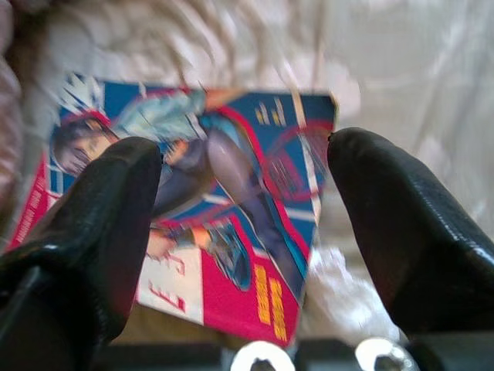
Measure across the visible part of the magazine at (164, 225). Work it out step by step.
Real size ≈ 13.9 cm
Endpoints: (148, 305), (194, 89)
Apparent size = sqrt((194 - 148)^2 + (305 - 89)^2) = 221 px
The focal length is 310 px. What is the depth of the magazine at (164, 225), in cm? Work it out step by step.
Distance = focal length * real size / apparent size = 310 * 13.9 / 221 = 19.5 cm
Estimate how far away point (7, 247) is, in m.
0.225
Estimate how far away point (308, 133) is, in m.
0.178
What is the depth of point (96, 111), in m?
0.226
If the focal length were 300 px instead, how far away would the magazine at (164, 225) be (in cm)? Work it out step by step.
Distance = focal length * real size / apparent size = 300 * 13.9 / 221 = 18.9 cm
